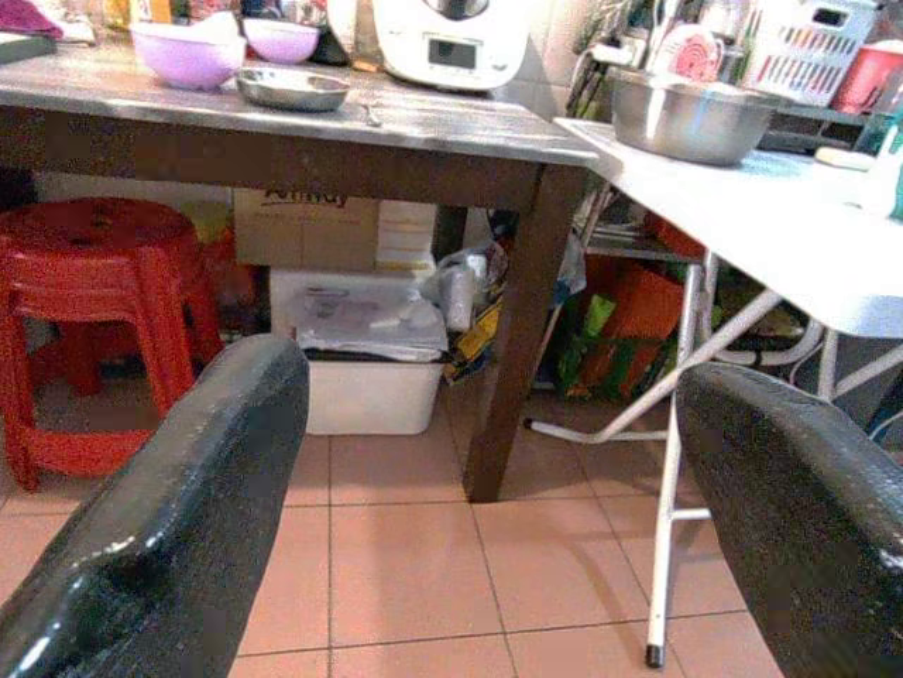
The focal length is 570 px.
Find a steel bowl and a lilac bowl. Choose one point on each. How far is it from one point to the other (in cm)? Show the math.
Steel bowl: at (710, 123), depth: about 82.3 cm
Lilac bowl: at (280, 41), depth: about 106.9 cm
Difference in the image plane: about 74.8 cm
Depth difference = 106.9 - 82.3 = 24.6 cm
Distance = sqrt(difference in the image plane^2 + depth difference^2) = sqrt(74.8^2 + 24.6^2) = 78.7 cm
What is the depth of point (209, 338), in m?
1.22
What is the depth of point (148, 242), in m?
0.93
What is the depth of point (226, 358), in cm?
8.6
